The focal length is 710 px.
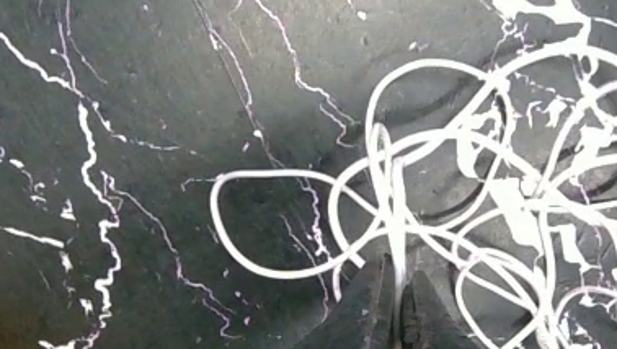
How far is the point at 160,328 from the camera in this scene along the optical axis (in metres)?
0.227

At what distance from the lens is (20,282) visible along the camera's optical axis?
225 millimetres

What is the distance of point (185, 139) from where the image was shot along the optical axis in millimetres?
220

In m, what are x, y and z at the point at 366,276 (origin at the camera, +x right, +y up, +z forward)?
(0.011, -0.020, 0.134)

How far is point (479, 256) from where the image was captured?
8.84 inches

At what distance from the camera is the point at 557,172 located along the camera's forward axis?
0.726ft

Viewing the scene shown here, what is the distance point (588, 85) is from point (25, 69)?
0.171 meters

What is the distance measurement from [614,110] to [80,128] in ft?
0.543

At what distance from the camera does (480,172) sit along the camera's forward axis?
8.70 inches

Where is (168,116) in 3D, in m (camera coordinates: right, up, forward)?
(-0.041, 0.017, 0.219)

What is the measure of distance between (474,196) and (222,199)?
3.10 inches

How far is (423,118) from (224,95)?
0.061 m

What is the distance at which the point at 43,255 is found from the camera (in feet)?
0.735

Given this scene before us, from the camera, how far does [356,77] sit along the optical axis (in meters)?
0.218

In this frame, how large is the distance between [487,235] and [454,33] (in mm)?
65

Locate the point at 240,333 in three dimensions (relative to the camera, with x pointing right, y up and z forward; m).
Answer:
(-0.021, -0.050, 0.227)

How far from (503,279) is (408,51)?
0.080 metres

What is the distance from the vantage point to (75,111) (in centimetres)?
21.9
